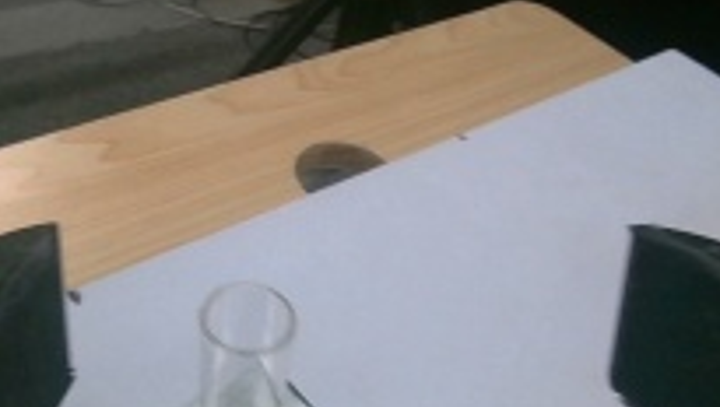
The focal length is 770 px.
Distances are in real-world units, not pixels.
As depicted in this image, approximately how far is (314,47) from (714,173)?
4.203 ft

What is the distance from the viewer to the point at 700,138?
42.2cm

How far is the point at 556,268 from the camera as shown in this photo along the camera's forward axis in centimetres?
31.9

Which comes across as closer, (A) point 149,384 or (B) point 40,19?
(A) point 149,384

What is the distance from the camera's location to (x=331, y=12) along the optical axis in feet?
4.96

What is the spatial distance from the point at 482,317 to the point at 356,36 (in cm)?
127.8

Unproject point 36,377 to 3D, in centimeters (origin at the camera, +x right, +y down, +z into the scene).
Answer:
(-3.6, 1.9, 7.9)

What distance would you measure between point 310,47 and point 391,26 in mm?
209

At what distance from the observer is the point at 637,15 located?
3.912 feet

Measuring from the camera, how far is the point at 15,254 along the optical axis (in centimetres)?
8.1

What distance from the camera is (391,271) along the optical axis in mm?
294

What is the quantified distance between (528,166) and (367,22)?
1.17m

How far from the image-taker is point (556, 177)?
1.199ft

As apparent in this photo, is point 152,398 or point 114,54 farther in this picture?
point 114,54

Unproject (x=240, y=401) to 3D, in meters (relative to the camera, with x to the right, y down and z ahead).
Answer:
(-0.020, 0.033, 0.123)

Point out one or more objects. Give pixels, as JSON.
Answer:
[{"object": "clear glass tube", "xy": [247, 359]}]

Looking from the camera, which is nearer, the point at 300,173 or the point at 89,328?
the point at 89,328

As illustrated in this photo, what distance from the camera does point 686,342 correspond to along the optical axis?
90mm
